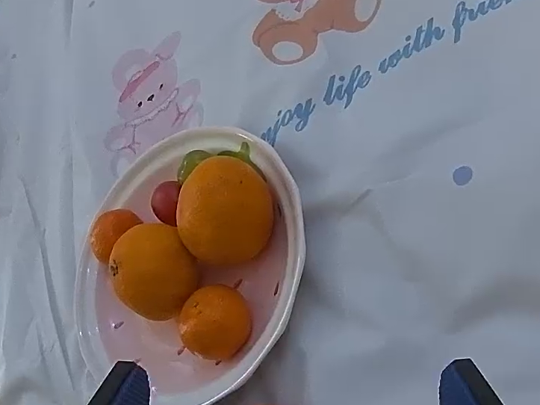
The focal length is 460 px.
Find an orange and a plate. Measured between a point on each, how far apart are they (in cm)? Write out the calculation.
Orange: pixel (227, 205), depth ≈ 25.0 cm
Plate: pixel (185, 384), depth ≈ 27.4 cm
Gap in the image plane ≈ 11.3 cm
Depth gap = 27.4 - 25.0 = 2.4 cm
Straight-line distance = √(gap in the image plane² + depth gap²) = √(11.3² + 2.4²) = 11.6 cm
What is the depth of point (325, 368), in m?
0.230
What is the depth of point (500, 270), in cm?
19.5
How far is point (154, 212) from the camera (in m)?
0.318
